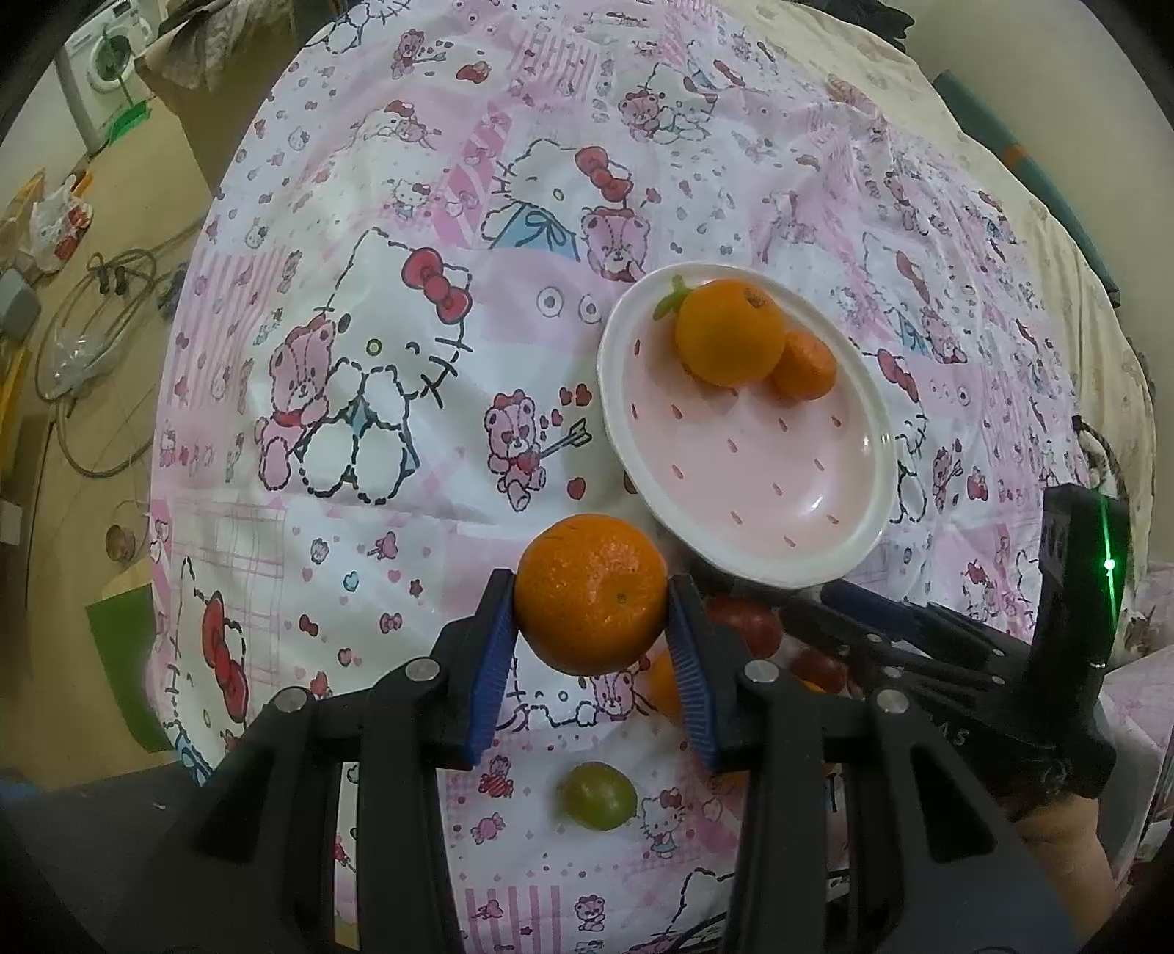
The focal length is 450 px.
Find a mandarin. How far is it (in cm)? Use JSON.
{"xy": [591, 593], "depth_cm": 10.3}
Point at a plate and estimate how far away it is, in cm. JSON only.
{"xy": [869, 470], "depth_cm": 24.3}
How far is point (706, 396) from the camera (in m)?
0.25
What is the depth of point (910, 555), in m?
0.24
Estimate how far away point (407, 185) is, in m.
0.21
